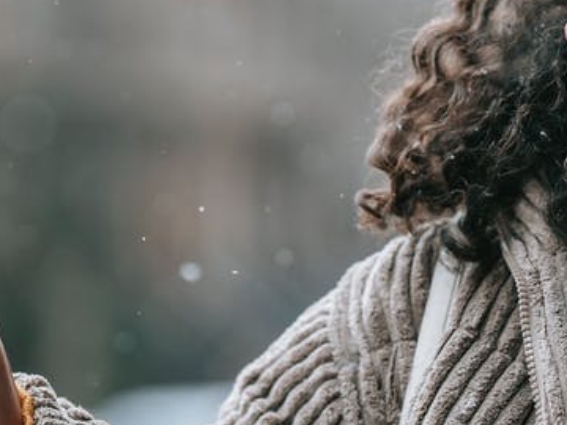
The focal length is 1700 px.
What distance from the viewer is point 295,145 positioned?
16564mm

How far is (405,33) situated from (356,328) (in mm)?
410

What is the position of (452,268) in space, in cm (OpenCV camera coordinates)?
(17, 6, 174)

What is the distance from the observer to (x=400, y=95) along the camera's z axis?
5.90 ft

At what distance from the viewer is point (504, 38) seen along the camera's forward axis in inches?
70.1

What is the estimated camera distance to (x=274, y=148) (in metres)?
17.0

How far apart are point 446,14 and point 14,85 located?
45.9 ft

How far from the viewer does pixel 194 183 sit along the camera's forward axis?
679 inches

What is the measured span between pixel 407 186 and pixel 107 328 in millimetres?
13865

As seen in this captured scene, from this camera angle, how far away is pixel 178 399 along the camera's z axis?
39.7 feet

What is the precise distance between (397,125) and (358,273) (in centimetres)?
17

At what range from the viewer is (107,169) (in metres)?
15.6

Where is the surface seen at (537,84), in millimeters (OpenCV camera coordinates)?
(260, -132, 1726)

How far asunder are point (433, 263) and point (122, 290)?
14.4 meters

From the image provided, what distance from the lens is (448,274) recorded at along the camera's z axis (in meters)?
1.75

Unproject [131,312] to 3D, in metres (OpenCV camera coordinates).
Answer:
(-1.38, 0.92, 15.83)

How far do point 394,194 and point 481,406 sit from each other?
25 centimetres

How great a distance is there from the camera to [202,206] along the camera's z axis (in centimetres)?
1751

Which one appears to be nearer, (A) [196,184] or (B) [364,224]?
(B) [364,224]
